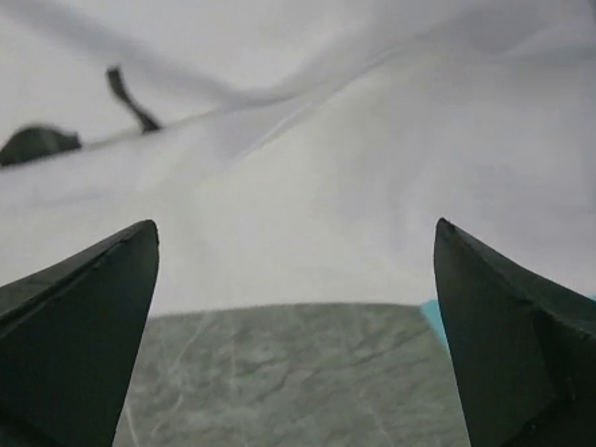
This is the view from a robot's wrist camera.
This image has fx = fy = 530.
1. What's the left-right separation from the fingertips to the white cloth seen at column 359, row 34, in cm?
2.5 cm to the right
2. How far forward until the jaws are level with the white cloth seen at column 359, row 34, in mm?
105 mm
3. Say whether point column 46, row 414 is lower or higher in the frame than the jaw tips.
lower
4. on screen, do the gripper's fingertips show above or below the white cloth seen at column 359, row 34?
below
